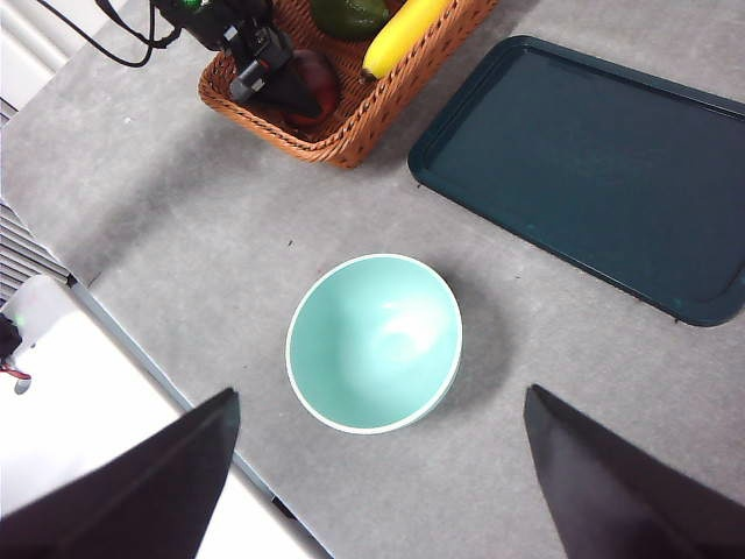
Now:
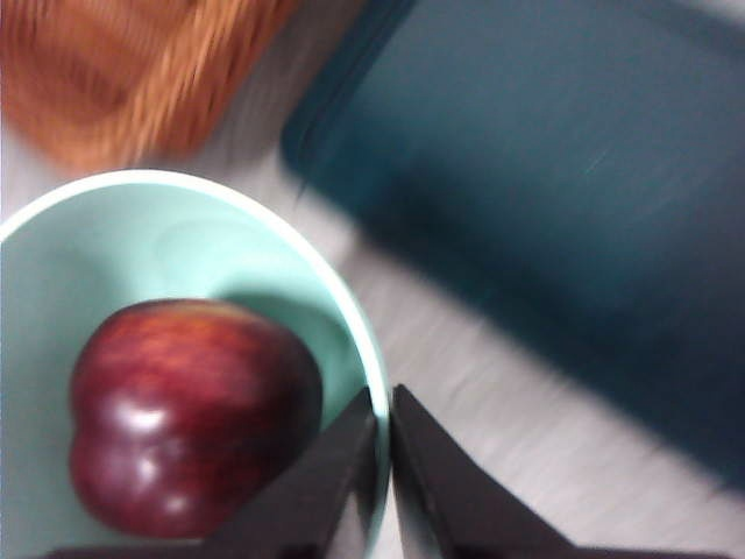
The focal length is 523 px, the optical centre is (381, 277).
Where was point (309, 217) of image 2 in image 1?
[422, 197]
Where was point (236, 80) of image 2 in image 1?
[382, 129]
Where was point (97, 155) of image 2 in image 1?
[320, 149]
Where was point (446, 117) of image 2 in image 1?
[505, 143]
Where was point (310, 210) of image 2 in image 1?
[423, 194]
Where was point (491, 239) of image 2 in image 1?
[531, 203]
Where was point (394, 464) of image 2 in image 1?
on the gripper
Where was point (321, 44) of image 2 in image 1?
[433, 110]
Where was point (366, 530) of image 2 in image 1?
on the gripper
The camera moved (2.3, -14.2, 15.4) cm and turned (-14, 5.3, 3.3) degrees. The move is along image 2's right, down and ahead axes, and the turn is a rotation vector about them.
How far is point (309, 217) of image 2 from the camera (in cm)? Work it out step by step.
Same point in image 1: (422, 197)
Lens distortion: small
Without the rotation = (422, 197) rotated by (14, -5.3, -3.3) degrees = (366, 58)
Shift in y = 58 - 217 = -159 px
Pixels from centre = 58 - 277 = -219 px
Depth = (focal length × move down - pixels from centre × move ahead) / shift = (523 × (-14.2) - (-219) × 15.4) / (-159) = (-7426.6 - (-3372.6)) / (-159) = -4054 / (-159) = 25.5 cm
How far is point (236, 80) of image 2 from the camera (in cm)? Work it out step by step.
Same point in image 1: (382, 129)
Lens distortion: small
Without the rotation = (382, 129) rotated by (14, -5.3, -3.3) degrees = (317, -22)
Shift in y = -22 - 80 = -102 px
Pixels from centre = -22 - 277 = -299 px
Depth = (focal length × move down - pixels from centre × move ahead) / shift = (523 × (-14.2) - (-299) × 15.4) / (-102) = (-7426.6 - (-4604.6)) / (-102) = -2822 / (-102) = 27.7 cm
